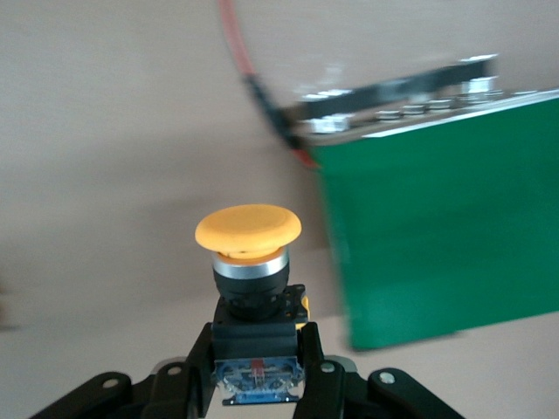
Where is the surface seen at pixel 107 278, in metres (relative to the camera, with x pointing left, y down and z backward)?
(0.146, 0.055, -0.281)

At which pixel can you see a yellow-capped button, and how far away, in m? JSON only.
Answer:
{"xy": [249, 230], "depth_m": 0.123}

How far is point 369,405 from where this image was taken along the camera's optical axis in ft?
0.341

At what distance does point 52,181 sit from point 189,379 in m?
0.211

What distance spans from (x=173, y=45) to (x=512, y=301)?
0.285m

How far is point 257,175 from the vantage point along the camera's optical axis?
0.844 feet

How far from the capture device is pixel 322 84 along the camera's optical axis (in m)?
0.237

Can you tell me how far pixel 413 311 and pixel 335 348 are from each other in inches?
4.80

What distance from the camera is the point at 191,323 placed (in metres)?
0.302

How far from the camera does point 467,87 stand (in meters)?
0.206

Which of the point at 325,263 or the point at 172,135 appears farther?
the point at 325,263

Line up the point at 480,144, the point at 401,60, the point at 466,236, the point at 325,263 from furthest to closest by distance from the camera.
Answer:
the point at 325,263 → the point at 401,60 → the point at 466,236 → the point at 480,144

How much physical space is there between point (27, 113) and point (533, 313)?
0.375 meters

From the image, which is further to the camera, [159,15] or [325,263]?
[325,263]

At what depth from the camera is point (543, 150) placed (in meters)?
0.192

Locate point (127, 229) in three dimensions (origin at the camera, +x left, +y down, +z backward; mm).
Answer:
(122, 12, -266)

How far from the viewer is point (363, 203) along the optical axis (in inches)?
7.86

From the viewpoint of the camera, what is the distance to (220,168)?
254 millimetres
